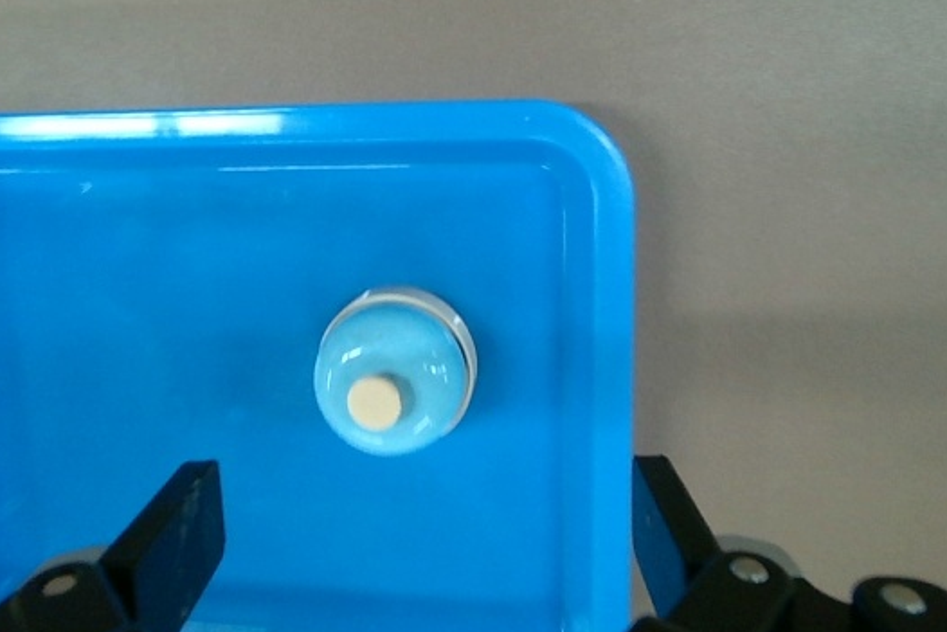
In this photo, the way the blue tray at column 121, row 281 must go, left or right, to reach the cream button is right.
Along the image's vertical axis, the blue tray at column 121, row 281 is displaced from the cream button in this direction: up.
